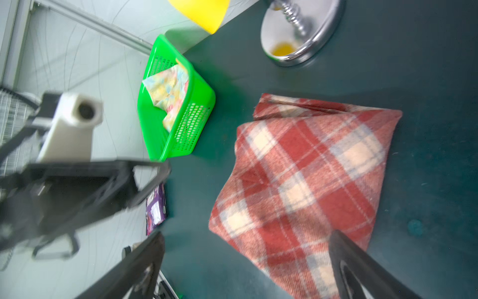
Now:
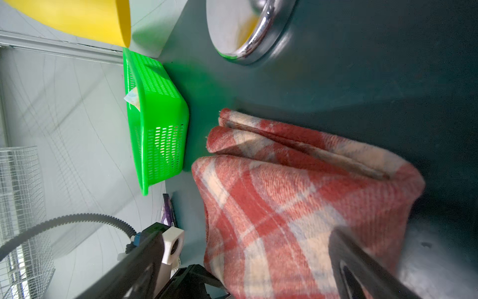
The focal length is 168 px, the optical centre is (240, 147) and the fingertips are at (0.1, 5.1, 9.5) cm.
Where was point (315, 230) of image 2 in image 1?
[350, 144]
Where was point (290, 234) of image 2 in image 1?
[330, 155]
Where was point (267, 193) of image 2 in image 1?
[319, 128]
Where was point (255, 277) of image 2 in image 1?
[296, 199]
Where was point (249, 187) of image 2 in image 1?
[302, 128]
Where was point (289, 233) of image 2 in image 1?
[329, 155]
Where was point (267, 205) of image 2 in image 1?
[315, 138]
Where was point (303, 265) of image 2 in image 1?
[339, 170]
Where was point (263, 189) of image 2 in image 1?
[316, 126]
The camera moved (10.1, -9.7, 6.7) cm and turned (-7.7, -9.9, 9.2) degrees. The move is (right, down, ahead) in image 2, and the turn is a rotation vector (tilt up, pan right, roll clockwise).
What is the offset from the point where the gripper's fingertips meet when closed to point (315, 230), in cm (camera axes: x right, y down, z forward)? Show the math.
Same point in image 1: (350, 144)
Lens distortion: small
Corrected for the turn = (350, 144) rotated by (7.7, 9.9, -9.2) degrees = (396, 96)
Shift in y = 96 - 230 = -134 px
Pixels from centre = 96 - 147 = -51 px
Depth = (focal length * move down - pixels from centre * move ahead) / shift = (168 * (-9.7) - (-51) * 6.7) / (-134) = (-1629.6 - (-341.7)) / (-134) = -1287.9 / (-134) = 9.6 cm
Right of the camera ≈ 4.3 cm
Down from the camera ≈ 4.4 cm
Offset = (right, down, depth) - fingertips = (4.3, 4.4, 9.6) - (0.1, 5.1, 9.5) = (4.2, -0.7, 0.1) cm
Would the fingertips close on that exact spot? maybe
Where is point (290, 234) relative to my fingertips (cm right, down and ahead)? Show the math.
Same point in image 1: (330, 155)
Lens distortion: small
Corrected for the turn = (330, 155) rotated by (7.7, 9.9, -9.2) degrees = (371, 113)
Shift in y = 113 - 234 = -121 px
Pixels from centre = 113 - 147 = -34 px
Depth = (focal length * move down - pixels from centre * move ahead) / shift = (168 * (-9.7) - (-34) * 6.7) / (-121) = (-1629.6 - (-227.8)) / (-121) = -1401.8 / (-121) = 11.6 cm
Right of the camera ≈ 3.5 cm
Down from the camera ≈ 5.6 cm
Offset = (right, down, depth) - fingertips = (3.5, 5.6, 11.6) - (0.1, 5.1, 9.5) = (3.4, 0.5, 2.1) cm
Would the fingertips close on that exact spot? no
